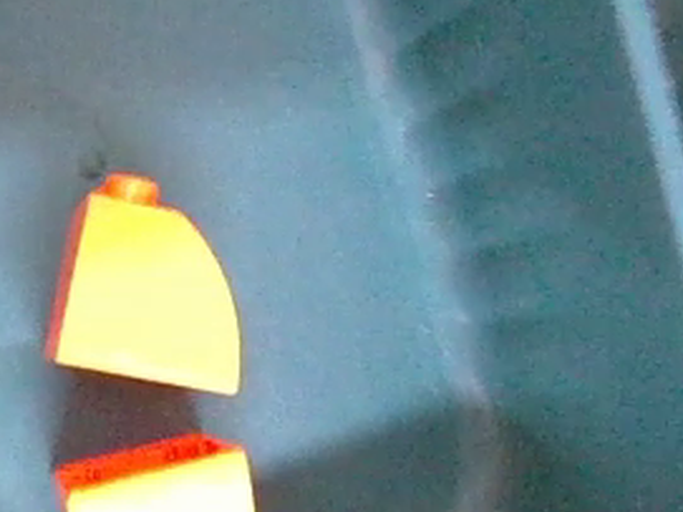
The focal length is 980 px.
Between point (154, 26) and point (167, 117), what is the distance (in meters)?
0.018

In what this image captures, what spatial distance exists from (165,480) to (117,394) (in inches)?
1.31

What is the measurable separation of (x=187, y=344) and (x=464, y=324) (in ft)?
0.244

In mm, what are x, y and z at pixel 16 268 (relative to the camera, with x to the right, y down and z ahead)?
(-63, 2, 184)

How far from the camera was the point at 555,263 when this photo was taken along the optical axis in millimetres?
194

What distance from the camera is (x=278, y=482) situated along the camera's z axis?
200 millimetres

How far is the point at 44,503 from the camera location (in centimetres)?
18.2

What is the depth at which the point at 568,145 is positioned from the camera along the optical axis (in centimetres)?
18.5

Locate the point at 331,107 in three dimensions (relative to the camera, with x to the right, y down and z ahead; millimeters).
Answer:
(-3, -31, 211)

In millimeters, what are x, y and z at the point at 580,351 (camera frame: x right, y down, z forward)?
(45, 19, 194)

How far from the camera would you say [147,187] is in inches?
6.69

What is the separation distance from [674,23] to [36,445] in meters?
0.151

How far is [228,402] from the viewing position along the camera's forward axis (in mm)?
198

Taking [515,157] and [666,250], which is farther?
[515,157]

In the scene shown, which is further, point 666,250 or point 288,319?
point 288,319

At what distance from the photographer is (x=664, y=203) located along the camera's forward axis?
169 mm

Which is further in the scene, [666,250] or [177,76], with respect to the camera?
[177,76]

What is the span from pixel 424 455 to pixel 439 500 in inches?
0.41

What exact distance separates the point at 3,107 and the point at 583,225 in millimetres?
112

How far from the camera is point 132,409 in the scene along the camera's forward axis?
0.190 m

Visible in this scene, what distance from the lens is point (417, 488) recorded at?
8.28 inches
